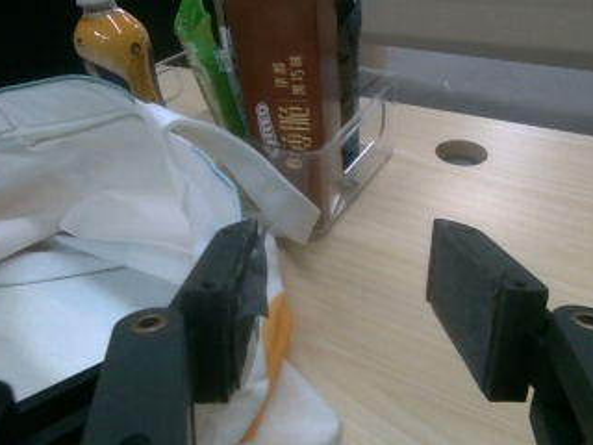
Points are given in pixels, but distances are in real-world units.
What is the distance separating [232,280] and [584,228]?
0.322 metres

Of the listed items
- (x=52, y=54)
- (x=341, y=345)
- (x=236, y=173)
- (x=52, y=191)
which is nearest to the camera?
(x=236, y=173)

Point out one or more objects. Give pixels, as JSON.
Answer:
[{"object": "clear plastic holder", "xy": [362, 119]}]

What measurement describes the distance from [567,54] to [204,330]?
5.221ft

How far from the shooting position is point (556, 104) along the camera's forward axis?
1750mm

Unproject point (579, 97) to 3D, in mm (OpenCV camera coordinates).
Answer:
(1284, -568, 1778)

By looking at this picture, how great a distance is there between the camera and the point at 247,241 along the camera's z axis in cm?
9.2

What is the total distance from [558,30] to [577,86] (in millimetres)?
800

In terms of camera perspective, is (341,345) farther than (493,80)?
No

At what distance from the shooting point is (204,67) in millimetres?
270

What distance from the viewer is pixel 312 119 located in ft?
0.861

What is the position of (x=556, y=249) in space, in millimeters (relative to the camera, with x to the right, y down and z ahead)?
(190, 20, 287)

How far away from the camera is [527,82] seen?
76.50 inches

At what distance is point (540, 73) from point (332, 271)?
2239mm

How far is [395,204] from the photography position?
342mm

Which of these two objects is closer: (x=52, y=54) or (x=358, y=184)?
(x=358, y=184)

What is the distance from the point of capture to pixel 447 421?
0.672ft

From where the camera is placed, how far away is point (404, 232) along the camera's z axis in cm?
31.5
